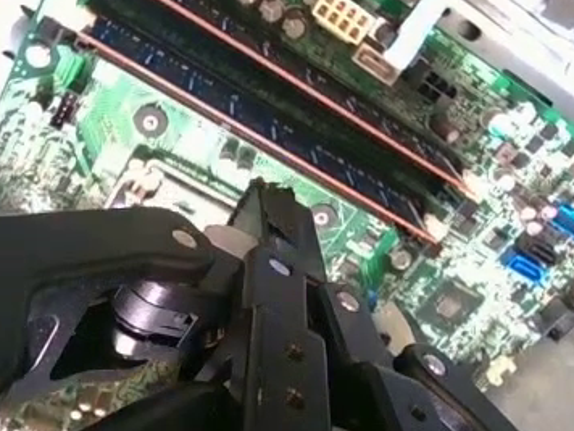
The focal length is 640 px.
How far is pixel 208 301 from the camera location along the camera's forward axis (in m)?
0.111

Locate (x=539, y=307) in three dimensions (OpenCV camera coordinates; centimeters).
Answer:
(11.0, 4.0, 28.1)

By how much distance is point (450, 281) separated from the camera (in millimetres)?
271

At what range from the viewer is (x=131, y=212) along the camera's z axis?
0.111 m

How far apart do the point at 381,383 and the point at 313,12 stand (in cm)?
14.4

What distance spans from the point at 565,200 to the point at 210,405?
214 mm

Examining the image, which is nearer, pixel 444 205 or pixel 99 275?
pixel 99 275

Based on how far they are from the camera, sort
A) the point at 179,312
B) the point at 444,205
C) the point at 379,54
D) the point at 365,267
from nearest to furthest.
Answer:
1. the point at 179,312
2. the point at 379,54
3. the point at 444,205
4. the point at 365,267

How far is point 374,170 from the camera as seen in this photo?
24.1 centimetres

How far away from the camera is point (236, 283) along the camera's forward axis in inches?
4.50

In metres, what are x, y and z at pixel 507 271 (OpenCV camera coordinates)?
(0.092, 0.024, 0.271)

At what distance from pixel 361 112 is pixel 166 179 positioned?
7.7 cm

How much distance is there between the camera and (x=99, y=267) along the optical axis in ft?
0.303

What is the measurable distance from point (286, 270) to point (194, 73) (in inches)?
4.21

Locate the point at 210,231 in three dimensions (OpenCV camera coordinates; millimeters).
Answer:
(-16, 3, 133)

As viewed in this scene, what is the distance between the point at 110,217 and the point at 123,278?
13mm

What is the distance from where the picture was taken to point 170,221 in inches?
4.61

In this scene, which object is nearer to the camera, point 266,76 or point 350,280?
point 266,76

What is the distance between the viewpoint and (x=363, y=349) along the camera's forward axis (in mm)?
110

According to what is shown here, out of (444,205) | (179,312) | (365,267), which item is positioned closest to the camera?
(179,312)

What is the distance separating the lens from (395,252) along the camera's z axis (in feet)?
0.861

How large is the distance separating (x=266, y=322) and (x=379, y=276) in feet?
0.579

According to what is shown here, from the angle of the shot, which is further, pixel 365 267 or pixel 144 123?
pixel 365 267
